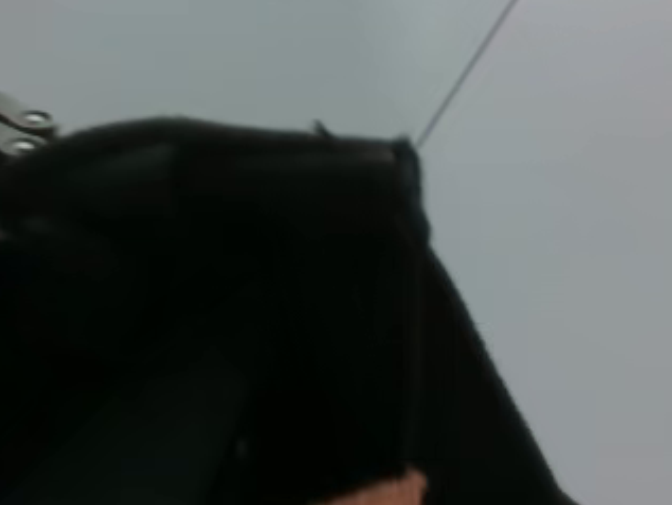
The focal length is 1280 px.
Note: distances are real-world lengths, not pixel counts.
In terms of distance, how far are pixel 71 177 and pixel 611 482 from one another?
1.433 feet

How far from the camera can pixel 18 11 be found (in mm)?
806

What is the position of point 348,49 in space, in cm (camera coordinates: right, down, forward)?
(0.7, -11.3, 71.1)

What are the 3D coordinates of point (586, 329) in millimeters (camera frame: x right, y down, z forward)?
(111, 34, 577)

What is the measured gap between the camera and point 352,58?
0.706m

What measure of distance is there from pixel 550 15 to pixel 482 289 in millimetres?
170

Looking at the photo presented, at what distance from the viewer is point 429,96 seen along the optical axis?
26.64 inches

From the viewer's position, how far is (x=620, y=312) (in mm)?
577

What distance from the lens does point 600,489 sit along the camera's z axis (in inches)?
21.12

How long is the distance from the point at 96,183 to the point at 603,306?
1.545ft

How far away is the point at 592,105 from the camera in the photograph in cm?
64.4

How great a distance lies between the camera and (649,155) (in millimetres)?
619

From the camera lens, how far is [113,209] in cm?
13.3

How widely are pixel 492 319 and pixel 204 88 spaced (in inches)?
9.19

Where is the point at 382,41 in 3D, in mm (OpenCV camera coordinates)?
(26, -116, 707)

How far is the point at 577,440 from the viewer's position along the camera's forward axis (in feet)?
1.804

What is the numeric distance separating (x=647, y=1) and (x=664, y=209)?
0.130 metres

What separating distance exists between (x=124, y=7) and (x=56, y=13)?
4.7 cm
